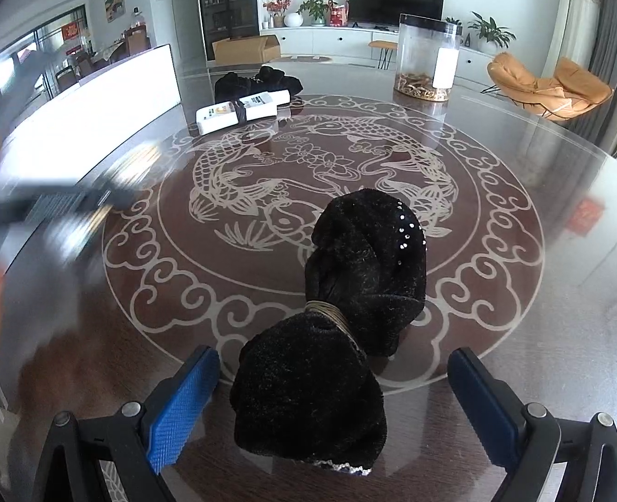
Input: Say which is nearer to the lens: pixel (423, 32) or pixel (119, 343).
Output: Closer: pixel (119, 343)
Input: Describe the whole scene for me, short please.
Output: A wrist camera looks across a shiny dark table with a circular decorative pattern, with a tied black fabric bundle close to the gripper. Farther back on the table are a white item with a dark band, more black fabric and a clear container with a white label. Behind it is a living area with a tan chair, a white cabinet and some plants.
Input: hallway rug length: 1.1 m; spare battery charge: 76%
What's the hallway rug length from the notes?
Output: The hallway rug is listed as 1.1 m long.
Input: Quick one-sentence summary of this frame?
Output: A gripper's two jaws are open around a black velvety cloth bundle tied near the middle, on a glossy dark table with a pale ornamental pattern.
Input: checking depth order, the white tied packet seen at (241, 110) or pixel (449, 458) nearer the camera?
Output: Pixel (449, 458) is nearer.
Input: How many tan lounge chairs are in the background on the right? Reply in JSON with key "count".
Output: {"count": 1}
